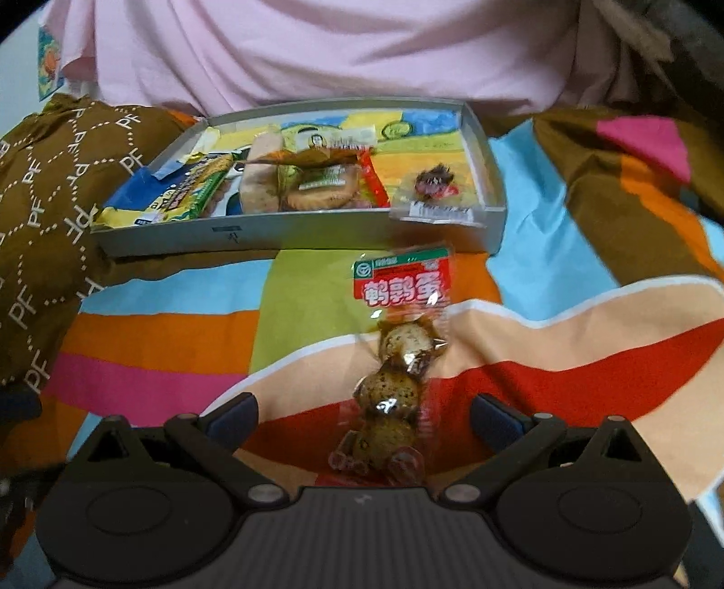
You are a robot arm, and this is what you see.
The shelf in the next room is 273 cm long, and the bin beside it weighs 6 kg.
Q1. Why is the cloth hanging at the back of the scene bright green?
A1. The cloth at the back is actually pale pink, not bright green.

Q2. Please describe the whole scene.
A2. A grey-rimmed tray holding several packaged snacks sits on a colourful fabric with bold stripes and curves. A clear packet with a red and green top lies in front of it, between two black gripper fingers. Pale pink cloth fills the background, and a brown patterned fabric is on the left.

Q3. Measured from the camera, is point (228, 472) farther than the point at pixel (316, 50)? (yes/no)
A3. no

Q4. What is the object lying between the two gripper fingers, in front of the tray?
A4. It is a clear plastic packet holding three round, speckled brown eggs.

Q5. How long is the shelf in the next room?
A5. 273 cm

